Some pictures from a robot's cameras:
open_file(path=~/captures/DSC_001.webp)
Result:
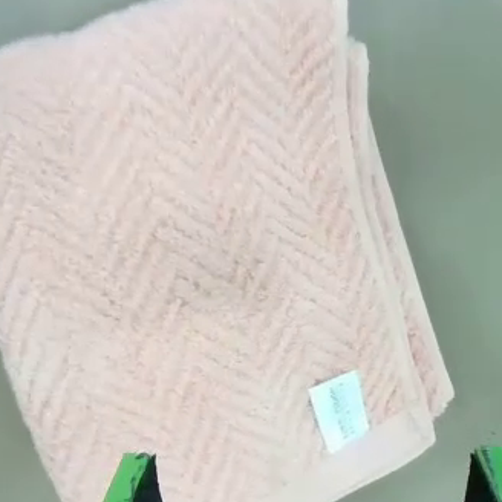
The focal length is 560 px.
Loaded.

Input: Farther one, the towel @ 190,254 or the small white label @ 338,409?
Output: the small white label
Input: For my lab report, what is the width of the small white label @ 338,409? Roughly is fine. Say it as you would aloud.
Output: three centimetres
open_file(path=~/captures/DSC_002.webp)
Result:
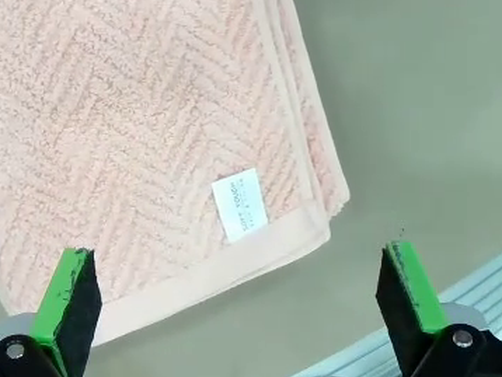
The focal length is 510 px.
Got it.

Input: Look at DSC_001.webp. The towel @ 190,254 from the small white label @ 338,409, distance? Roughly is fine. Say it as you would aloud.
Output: ten centimetres
